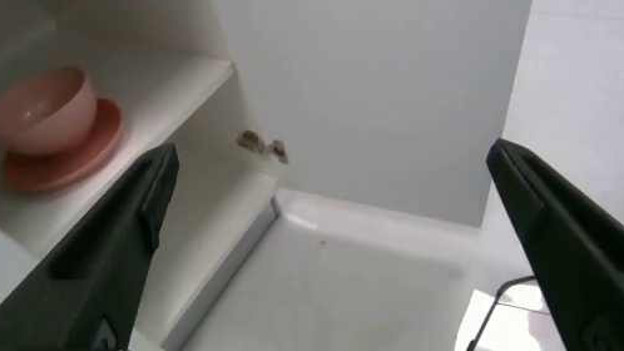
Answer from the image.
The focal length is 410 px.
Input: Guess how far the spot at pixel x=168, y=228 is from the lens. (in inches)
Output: I'd estimate 31.3 inches.
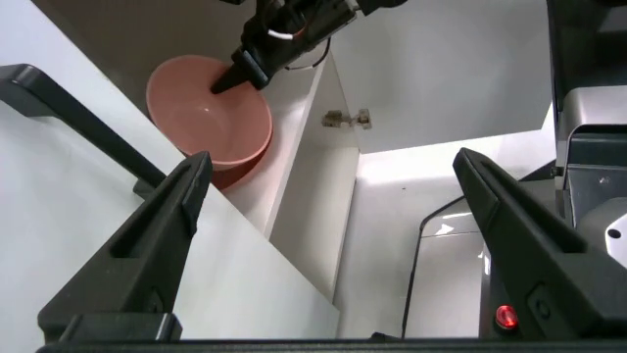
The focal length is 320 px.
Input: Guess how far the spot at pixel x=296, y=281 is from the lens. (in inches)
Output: I'd estimate 15.2 inches.
